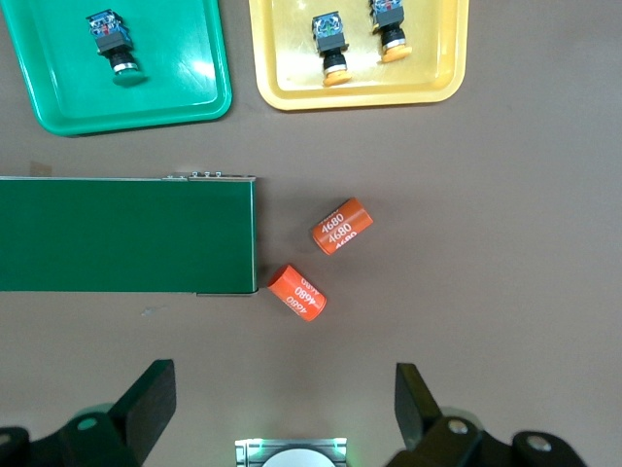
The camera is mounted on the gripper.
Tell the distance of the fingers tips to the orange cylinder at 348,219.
37 cm
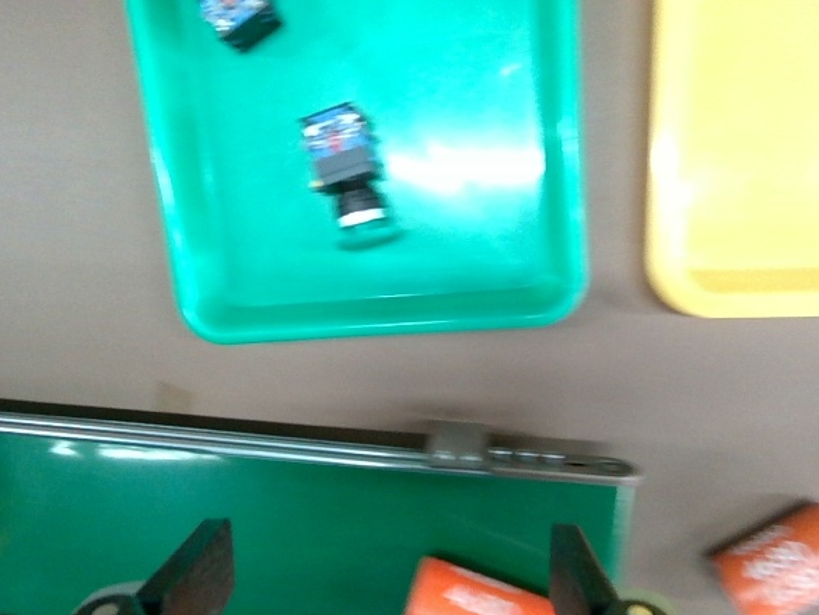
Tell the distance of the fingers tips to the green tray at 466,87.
26 cm
